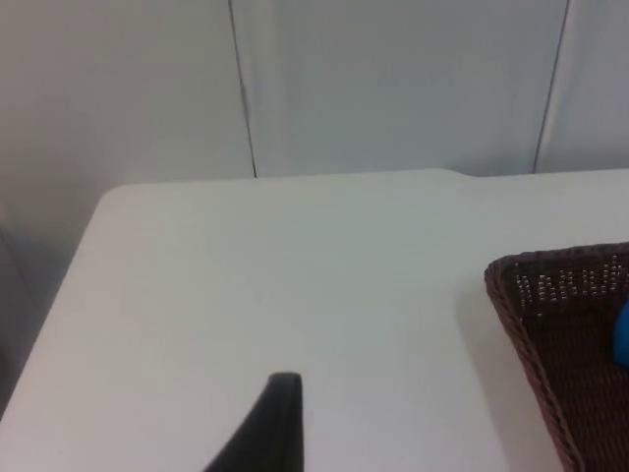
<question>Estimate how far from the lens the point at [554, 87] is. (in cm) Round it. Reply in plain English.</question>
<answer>The distance between the lens and the point at [554, 87] is 79 cm.</answer>
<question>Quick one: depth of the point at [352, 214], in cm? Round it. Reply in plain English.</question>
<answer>The depth of the point at [352, 214] is 78 cm.</answer>
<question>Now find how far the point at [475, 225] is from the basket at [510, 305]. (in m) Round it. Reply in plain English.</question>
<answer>The segment joining the basket at [510, 305] and the point at [475, 225] has a length of 0.22 m.</answer>
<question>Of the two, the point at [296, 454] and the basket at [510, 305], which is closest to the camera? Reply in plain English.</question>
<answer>Out of the point at [296, 454] and the basket at [510, 305], closest to the camera is the point at [296, 454].</answer>
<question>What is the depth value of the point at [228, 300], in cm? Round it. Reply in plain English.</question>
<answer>Seen from the camera, the point at [228, 300] lies at a depth of 67 cm.</answer>
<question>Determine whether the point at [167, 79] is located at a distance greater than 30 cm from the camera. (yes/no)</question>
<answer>Yes.</answer>
